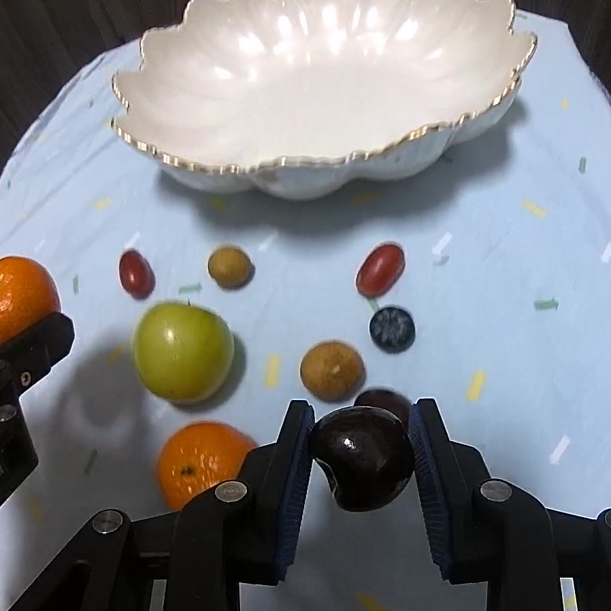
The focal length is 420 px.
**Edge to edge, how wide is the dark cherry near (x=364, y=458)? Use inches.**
Roughly 1.0 in.

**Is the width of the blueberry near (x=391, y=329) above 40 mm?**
No

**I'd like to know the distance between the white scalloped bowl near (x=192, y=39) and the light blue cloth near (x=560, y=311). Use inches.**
Looks like 13.6 in.

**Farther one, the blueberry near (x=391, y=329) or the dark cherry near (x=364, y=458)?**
The blueberry is farther.

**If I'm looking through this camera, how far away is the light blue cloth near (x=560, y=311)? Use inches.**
Looks like 7.8 in.

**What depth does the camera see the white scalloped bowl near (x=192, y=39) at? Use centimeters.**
Roughly 28.5 cm.

